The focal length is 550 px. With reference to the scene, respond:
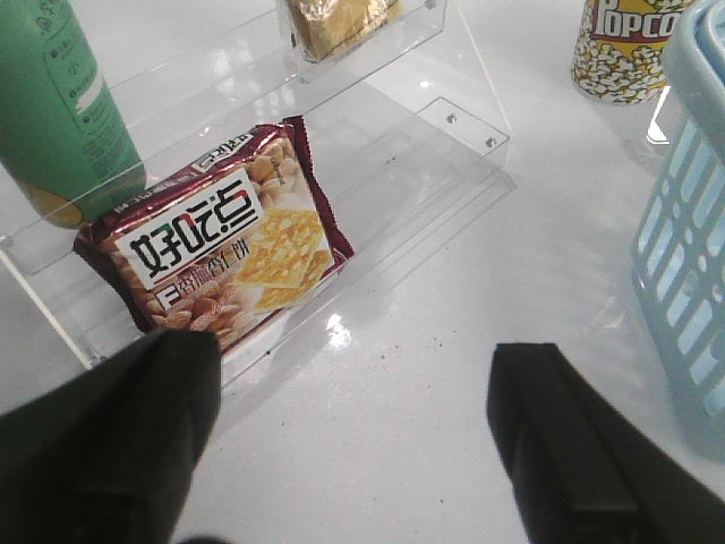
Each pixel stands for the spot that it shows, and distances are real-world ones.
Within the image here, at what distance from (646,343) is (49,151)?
14.91 inches

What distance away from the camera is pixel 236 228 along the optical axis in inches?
12.90

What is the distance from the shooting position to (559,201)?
0.458 m

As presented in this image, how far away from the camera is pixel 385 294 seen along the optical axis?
1.340 feet

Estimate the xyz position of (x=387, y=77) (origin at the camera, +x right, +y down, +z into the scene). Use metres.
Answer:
(0.025, -0.172, 0.567)

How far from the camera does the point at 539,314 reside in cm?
39.4

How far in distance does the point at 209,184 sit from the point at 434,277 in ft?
0.606

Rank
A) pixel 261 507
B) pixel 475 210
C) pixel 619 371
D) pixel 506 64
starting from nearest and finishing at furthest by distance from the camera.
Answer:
1. pixel 261 507
2. pixel 619 371
3. pixel 475 210
4. pixel 506 64

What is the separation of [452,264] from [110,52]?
1.464 feet

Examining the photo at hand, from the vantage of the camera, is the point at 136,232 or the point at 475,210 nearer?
the point at 136,232

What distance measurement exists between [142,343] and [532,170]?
0.431 metres

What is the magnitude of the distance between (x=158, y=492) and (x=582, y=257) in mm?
397

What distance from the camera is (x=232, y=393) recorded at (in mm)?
365

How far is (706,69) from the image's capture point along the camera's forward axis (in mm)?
259

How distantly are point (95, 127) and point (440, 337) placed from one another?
247 mm

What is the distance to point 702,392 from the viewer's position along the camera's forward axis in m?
0.323

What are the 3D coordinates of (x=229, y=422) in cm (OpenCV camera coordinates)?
(-8.5, 11.1, 35.3)

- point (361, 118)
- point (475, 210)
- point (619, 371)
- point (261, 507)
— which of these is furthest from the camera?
point (361, 118)

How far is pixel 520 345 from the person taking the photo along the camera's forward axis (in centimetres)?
10.9

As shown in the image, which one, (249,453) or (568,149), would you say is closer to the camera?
(249,453)

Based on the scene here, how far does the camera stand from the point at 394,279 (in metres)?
0.416

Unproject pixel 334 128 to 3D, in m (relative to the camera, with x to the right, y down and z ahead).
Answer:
(-0.027, -0.111, 0.521)

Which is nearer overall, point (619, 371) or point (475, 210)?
point (619, 371)
